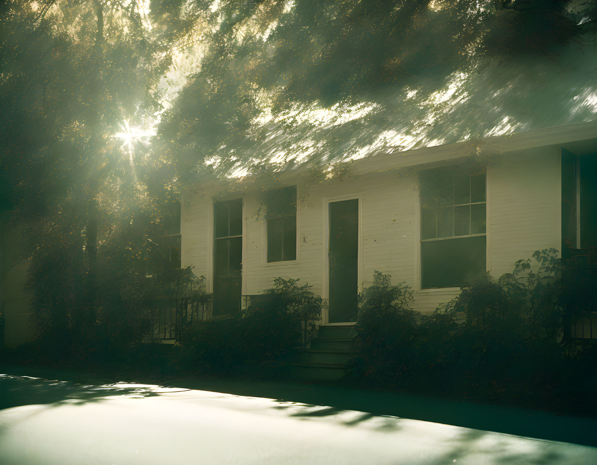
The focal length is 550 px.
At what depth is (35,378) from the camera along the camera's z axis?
8.35 metres

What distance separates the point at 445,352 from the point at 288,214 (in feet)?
15.2

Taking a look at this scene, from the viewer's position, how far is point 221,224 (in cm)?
1230

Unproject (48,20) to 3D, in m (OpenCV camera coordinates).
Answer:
(-5.79, -4.90, 12.68)

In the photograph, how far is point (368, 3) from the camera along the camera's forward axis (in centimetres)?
1235

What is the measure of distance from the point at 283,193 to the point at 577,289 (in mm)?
5699

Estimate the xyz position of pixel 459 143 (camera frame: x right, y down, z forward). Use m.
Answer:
(2.34, -1.29, 7.96)

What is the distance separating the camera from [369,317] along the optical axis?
326 inches

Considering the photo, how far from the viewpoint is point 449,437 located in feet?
11.9

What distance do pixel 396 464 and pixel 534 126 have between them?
5.91m

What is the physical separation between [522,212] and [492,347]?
2.24m

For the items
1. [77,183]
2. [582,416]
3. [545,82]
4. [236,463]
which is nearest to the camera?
[236,463]

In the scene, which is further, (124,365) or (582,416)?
(124,365)

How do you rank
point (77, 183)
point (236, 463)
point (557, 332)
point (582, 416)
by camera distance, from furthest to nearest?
point (77, 183), point (557, 332), point (582, 416), point (236, 463)

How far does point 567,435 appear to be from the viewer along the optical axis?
454 centimetres

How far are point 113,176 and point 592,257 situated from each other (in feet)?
29.7

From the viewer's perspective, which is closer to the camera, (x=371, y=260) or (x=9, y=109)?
(x=371, y=260)

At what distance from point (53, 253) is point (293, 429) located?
967 cm

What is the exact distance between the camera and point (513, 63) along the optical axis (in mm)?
10289

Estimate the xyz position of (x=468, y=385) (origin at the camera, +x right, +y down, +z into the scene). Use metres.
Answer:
(2.15, 1.93, 6.91)

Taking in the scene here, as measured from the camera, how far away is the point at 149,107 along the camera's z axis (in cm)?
1262

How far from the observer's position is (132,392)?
680 centimetres

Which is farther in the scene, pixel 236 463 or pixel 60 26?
pixel 60 26
